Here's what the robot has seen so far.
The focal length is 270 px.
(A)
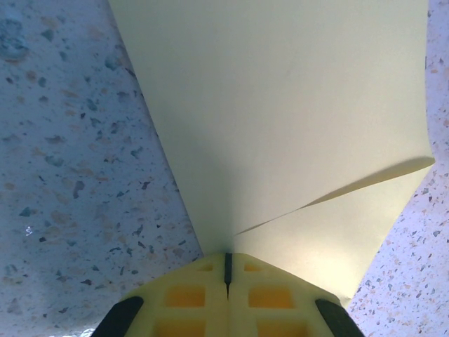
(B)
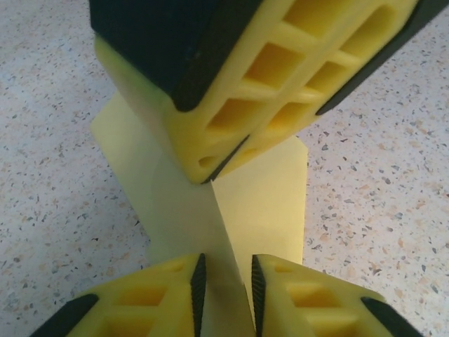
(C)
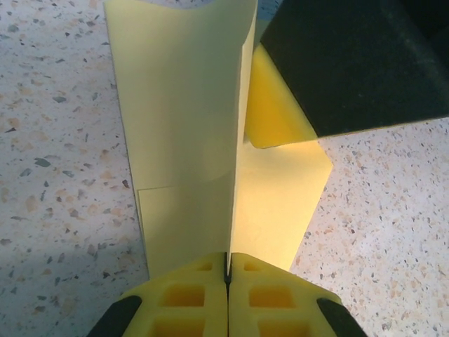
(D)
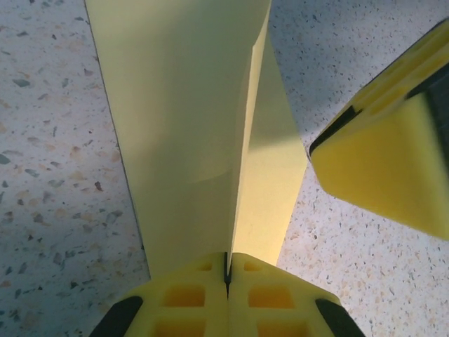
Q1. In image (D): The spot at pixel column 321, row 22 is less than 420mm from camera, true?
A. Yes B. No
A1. A. Yes

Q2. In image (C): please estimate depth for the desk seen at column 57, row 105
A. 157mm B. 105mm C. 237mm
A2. B. 105mm

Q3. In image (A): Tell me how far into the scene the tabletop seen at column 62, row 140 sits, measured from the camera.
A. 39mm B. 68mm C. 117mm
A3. B. 68mm

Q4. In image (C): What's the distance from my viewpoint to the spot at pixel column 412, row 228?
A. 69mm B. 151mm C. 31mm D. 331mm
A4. B. 151mm

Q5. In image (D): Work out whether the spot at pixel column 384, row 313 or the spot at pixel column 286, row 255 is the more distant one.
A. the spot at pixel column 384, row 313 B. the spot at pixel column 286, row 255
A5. A. the spot at pixel column 384, row 313

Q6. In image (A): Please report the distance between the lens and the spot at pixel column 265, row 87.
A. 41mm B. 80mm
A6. B. 80mm

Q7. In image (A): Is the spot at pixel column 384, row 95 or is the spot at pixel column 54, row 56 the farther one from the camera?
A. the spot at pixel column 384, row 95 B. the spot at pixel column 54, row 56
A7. A. the spot at pixel column 384, row 95

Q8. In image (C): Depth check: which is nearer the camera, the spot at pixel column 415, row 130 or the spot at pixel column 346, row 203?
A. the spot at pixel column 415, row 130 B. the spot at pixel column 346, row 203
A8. B. the spot at pixel column 346, row 203

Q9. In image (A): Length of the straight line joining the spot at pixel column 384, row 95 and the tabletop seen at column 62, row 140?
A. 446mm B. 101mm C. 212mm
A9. B. 101mm

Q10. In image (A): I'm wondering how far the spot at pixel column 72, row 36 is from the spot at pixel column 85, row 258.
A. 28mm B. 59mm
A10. B. 59mm

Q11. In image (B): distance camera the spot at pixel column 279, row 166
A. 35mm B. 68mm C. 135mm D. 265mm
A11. C. 135mm

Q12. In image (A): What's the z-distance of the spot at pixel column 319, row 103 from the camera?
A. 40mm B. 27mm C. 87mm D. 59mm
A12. C. 87mm

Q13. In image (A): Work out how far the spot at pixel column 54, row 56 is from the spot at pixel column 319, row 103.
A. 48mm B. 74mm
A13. B. 74mm

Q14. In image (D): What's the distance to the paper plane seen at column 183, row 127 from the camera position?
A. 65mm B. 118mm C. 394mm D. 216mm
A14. B. 118mm

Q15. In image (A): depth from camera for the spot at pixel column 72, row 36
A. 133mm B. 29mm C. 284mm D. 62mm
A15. D. 62mm

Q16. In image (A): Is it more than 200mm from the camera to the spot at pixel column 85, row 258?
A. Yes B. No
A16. B. No

